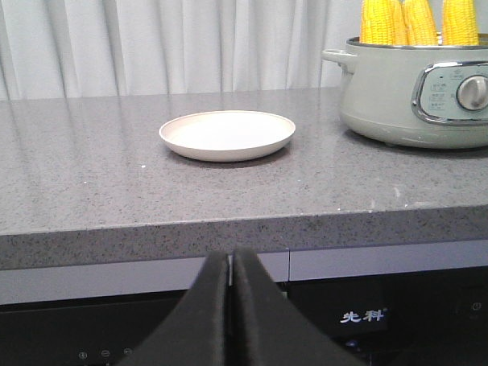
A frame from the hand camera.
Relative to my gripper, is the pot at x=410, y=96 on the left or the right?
Right!
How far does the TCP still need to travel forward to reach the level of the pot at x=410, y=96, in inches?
Close to 15.2 inches.
